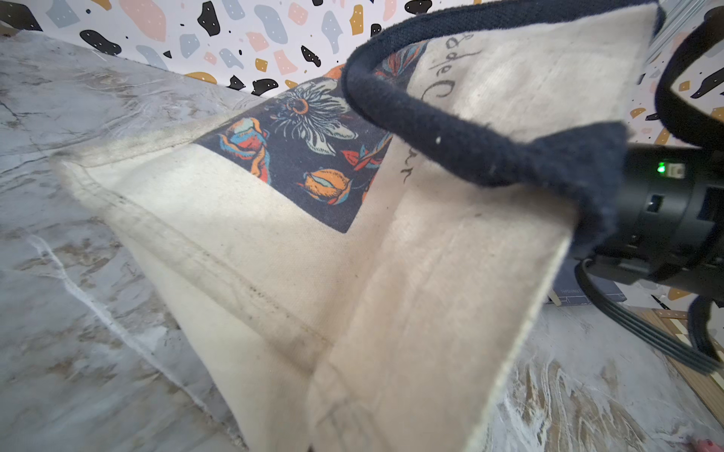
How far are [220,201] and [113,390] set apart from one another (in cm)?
15.1

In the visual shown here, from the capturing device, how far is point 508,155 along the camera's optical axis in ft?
0.199

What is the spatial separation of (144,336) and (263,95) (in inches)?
18.23

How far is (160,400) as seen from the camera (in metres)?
0.174

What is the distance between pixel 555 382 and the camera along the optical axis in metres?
0.309

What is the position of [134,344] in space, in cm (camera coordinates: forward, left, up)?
(18.7, 16.4, -7.5)

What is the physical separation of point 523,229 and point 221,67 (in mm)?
571

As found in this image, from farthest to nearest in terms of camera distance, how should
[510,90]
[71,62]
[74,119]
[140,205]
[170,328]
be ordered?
[71,62] > [74,119] > [170,328] > [140,205] > [510,90]

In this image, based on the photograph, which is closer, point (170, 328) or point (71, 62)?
point (170, 328)

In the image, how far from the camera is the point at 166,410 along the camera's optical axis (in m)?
0.172

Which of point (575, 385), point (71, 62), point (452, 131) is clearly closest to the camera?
point (452, 131)

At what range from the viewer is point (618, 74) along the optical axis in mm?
80

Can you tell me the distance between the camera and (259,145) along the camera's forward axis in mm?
143

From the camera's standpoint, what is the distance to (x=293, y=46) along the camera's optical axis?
18.35 inches

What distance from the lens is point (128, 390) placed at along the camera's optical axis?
0.171 meters

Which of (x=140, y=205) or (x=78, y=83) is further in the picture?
(x=78, y=83)

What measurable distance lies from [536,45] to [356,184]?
0.352 ft

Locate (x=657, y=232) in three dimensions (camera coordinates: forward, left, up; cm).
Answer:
(10.5, -12.3, 0.1)

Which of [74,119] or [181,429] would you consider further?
[74,119]

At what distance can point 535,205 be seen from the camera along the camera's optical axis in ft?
0.206

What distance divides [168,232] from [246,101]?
0.402 meters

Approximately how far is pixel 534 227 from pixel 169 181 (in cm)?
15.0

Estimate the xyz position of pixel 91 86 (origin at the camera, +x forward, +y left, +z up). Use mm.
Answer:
(331, 345, 182)
